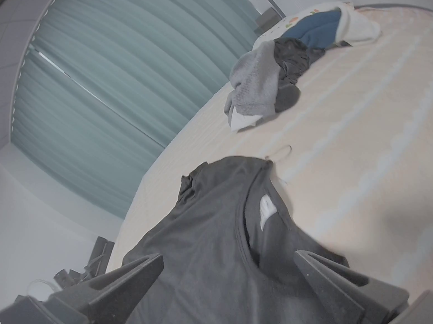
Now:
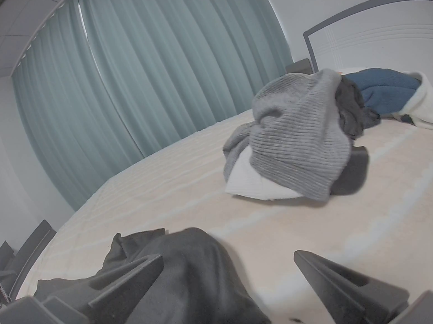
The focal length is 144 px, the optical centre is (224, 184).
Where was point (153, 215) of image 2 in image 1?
[197, 163]
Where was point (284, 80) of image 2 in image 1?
[241, 60]
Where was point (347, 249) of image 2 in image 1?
[284, 128]
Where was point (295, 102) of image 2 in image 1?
[245, 76]
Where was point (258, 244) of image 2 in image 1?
[250, 143]
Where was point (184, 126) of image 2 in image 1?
[186, 108]
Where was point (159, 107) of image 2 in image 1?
[159, 101]
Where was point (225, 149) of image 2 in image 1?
[225, 112]
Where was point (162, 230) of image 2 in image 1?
[206, 163]
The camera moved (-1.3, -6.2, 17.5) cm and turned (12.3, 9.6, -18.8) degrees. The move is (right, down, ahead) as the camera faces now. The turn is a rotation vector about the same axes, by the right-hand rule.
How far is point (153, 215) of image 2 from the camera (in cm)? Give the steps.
Same point in image 1: (197, 163)
Lens distortion: too large to triangulate
Depth ≈ 23.7 cm
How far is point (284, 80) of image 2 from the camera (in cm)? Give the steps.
Same point in image 1: (241, 60)
Lens distortion: too large to triangulate
Depth ≈ 16.5 cm
